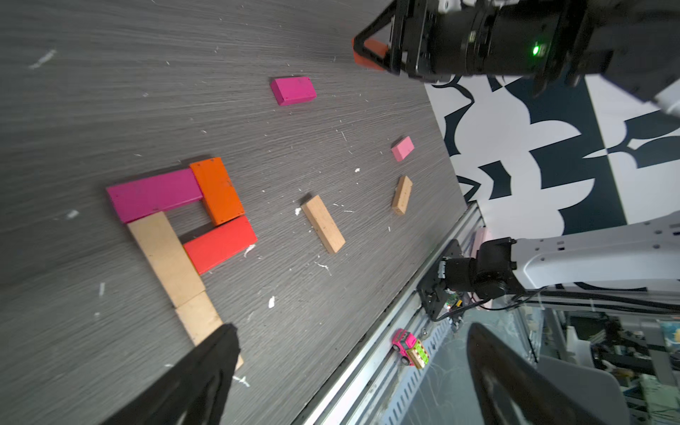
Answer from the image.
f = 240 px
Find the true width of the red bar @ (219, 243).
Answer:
about 3.1cm
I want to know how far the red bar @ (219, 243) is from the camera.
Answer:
about 22.8cm
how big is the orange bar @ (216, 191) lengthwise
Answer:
about 6.1cm
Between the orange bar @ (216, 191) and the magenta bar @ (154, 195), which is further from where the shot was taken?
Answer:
the orange bar
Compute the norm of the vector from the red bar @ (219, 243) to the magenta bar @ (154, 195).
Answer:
about 6.5cm
